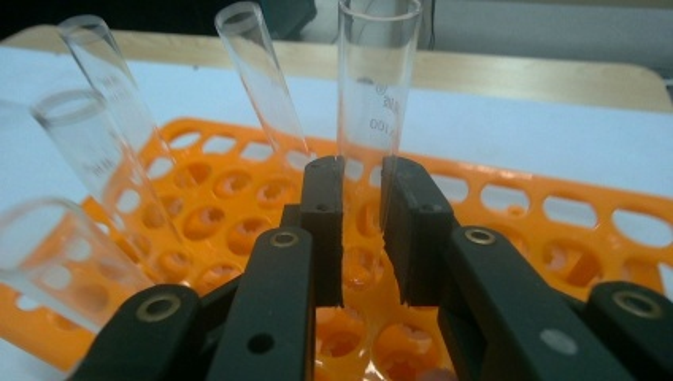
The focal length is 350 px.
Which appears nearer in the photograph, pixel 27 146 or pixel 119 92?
pixel 119 92

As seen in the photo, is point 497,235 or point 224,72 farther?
point 224,72

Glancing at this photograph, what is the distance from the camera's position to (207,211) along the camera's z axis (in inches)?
5.75

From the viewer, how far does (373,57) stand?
2.71 inches

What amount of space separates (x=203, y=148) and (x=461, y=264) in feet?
0.48

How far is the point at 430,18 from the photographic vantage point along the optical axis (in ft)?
4.28

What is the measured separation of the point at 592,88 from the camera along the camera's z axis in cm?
27.4

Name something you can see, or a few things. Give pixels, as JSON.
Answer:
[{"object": "clear glass test tube", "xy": [373, 88]}]

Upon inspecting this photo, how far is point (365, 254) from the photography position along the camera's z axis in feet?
0.32

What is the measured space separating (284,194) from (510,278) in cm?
10.2

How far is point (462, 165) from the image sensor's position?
147mm

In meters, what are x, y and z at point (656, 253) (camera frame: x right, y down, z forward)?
(0.104, 0.020, 0.111)

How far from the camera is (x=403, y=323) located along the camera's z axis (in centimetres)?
10.5

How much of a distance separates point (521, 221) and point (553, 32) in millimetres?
1913

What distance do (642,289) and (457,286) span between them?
0.03 metres

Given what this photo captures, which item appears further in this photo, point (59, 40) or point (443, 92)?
point (59, 40)

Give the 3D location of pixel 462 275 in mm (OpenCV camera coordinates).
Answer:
(25, 17, 68)

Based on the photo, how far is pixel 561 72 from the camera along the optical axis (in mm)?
295
